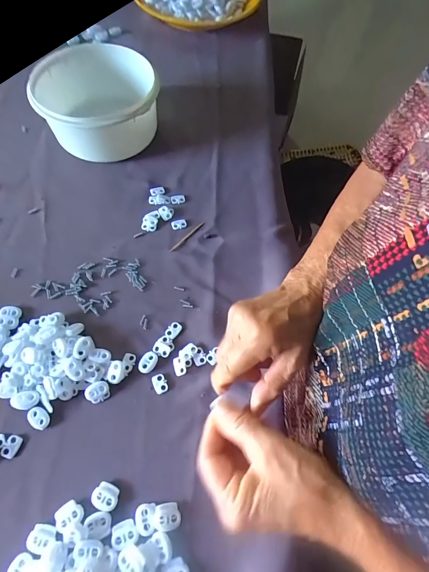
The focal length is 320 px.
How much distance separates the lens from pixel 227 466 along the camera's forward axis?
0.762 ft

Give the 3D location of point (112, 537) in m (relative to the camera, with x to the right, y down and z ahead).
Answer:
(-0.084, 0.208, 0.264)

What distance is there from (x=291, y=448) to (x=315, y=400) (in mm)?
56

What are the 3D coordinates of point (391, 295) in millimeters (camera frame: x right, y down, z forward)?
(109, 6, 195)

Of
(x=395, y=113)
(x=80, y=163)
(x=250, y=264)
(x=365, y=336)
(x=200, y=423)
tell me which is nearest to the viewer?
(x=365, y=336)

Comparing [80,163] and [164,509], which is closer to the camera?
[164,509]

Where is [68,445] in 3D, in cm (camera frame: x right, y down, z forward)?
(-13.6, 14.8, 29.6)

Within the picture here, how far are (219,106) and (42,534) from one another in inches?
25.14

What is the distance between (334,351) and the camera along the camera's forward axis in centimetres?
25.6

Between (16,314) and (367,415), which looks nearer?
(367,415)

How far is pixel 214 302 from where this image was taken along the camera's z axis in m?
0.36

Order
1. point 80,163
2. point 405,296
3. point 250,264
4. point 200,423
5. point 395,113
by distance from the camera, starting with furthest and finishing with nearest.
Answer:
point 80,163, point 250,264, point 200,423, point 395,113, point 405,296

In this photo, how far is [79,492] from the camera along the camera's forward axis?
0.28m

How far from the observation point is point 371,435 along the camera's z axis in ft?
0.64

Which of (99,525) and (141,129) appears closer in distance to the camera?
(99,525)

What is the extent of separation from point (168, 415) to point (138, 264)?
173 millimetres

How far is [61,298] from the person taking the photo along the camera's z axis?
35.7cm

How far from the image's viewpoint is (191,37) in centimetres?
55.4

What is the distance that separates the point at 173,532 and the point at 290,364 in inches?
6.77

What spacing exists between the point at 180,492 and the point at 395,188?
300 millimetres

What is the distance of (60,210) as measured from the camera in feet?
1.35

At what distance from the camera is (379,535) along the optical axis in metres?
0.20

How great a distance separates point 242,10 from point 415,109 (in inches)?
18.94
